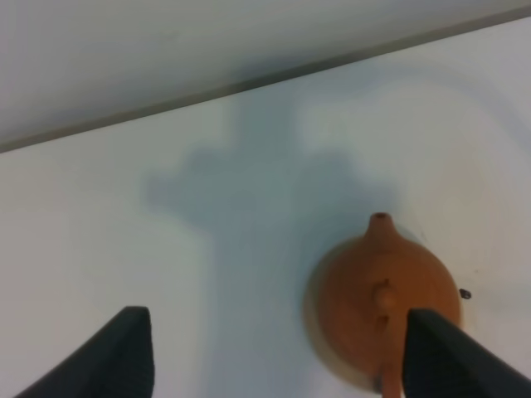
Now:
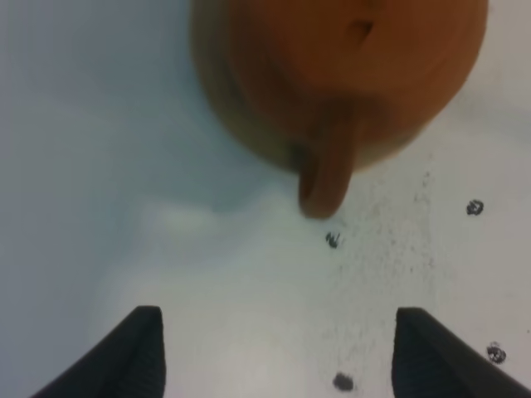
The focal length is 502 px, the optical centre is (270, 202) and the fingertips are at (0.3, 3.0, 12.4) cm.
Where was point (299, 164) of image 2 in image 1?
[379, 389]
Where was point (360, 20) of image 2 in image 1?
[381, 316]
